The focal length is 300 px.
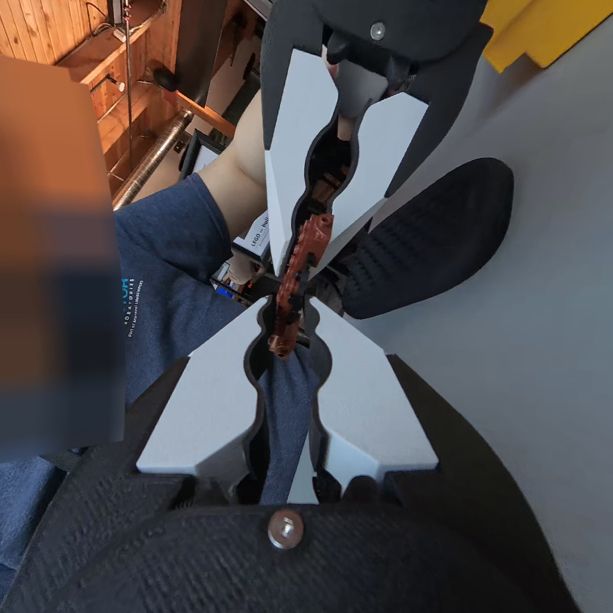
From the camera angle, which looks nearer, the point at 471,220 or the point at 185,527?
the point at 185,527

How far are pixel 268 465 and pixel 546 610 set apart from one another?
277 millimetres

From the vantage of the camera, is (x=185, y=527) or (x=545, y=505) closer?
(x=185, y=527)

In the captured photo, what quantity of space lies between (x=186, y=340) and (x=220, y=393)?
0.29 meters

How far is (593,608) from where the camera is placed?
0.10 m

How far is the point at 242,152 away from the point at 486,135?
270 millimetres

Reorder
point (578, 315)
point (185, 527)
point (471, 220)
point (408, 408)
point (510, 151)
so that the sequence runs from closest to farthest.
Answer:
point (185, 527) < point (408, 408) < point (578, 315) < point (471, 220) < point (510, 151)

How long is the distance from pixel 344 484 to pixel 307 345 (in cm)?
35.7

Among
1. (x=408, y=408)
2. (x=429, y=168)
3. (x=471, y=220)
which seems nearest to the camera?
(x=408, y=408)

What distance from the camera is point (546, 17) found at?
24.3 centimetres

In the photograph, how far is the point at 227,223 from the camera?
0.43 meters

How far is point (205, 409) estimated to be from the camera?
74mm

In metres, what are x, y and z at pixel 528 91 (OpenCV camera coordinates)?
(0.189, -0.183, 0.278)

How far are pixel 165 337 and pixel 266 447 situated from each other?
0.561ft

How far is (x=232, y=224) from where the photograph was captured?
43.5 cm

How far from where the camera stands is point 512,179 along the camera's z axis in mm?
235

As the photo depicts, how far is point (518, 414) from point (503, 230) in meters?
0.13

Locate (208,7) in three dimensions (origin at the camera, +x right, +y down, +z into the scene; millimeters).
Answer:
(-1404, -4162, 4352)

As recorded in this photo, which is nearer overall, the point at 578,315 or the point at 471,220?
the point at 578,315

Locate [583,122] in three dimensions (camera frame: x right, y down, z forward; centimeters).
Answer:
(17.8, -11.7, 21.0)

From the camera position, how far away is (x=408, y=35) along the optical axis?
130mm

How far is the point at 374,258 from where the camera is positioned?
32.7 cm

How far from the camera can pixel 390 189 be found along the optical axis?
15.0 cm
